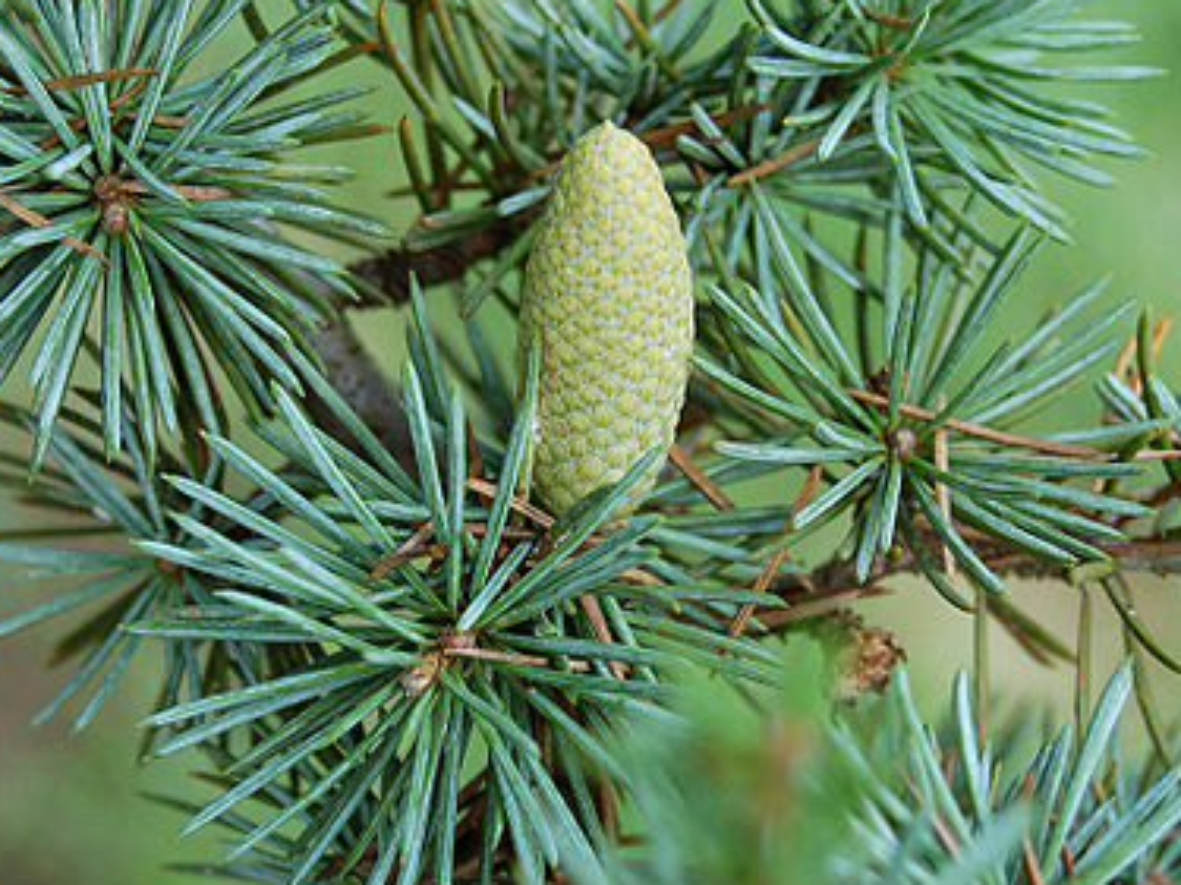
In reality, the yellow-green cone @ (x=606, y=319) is 2.1 cm wide.
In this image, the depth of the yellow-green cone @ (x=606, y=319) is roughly 34.7 cm.
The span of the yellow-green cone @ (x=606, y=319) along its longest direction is 4.6 cm.
